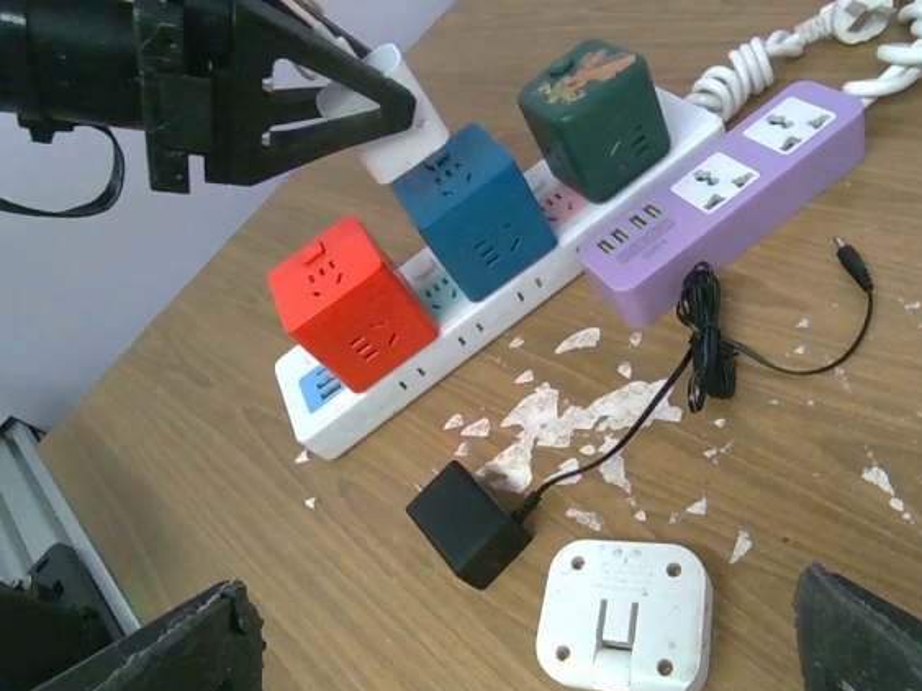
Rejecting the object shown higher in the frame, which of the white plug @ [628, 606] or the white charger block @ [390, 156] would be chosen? the white plug
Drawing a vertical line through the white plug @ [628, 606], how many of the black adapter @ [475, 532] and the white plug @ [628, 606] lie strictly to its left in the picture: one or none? one
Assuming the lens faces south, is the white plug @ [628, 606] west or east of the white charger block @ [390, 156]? west
